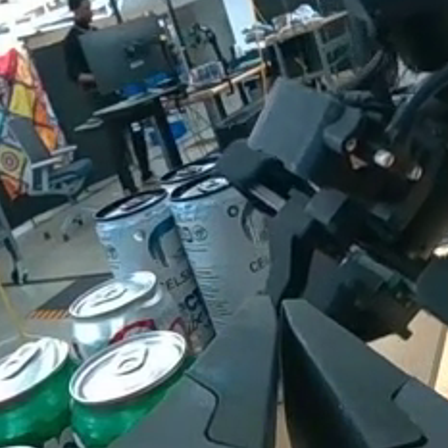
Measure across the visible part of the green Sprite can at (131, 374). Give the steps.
True span ≈ 6.3 cm
Edges: (71, 428), (176, 335)
Span in the image = √((176 - 71)² + (428 - 335)²) = 140 px
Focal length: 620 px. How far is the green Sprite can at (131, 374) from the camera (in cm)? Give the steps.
Depth = focal length × true span / span in the image = 620 × 6.3 / 140 = 27.9 cm
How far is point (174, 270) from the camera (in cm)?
40.9
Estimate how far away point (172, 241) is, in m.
0.41
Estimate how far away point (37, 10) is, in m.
5.34
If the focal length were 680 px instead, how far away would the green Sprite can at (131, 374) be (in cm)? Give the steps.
Depth = focal length × true span / span in the image = 680 × 6.3 / 140 = 30.6 cm
